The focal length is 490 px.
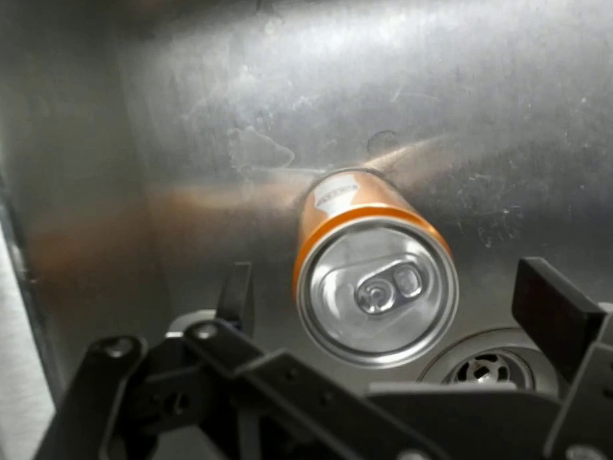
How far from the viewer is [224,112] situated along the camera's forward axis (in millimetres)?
256

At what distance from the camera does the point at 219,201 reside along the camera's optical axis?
0.267m

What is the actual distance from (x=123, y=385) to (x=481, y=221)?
8.58 inches

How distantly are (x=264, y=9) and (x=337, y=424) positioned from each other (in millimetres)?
219

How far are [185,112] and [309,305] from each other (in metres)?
0.135

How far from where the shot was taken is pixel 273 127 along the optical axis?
257 mm

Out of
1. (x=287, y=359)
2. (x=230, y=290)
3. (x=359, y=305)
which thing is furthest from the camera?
(x=359, y=305)

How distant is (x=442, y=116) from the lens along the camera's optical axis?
0.254 m

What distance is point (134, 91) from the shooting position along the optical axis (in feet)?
0.830

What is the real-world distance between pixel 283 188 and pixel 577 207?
15.6 centimetres

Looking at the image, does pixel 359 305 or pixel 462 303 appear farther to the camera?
pixel 462 303

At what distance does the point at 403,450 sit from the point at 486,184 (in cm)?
21.3

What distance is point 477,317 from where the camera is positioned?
0.916 ft

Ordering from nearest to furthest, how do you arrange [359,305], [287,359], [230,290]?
1. [287,359]
2. [230,290]
3. [359,305]

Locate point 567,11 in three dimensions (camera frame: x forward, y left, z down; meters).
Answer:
(0.242, -0.126, -0.106)

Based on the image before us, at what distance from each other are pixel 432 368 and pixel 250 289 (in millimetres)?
183

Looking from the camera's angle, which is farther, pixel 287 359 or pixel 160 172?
pixel 160 172

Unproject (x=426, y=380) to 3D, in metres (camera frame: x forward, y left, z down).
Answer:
(0.287, -0.070, 0.088)

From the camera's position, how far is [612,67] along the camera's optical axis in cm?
24.8

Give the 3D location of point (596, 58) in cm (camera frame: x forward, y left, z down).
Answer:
(24.7, -14.3, -8.5)

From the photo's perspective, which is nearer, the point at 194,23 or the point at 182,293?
the point at 194,23

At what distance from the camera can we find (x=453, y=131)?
0.256 m

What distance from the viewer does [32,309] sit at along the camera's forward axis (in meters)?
0.146
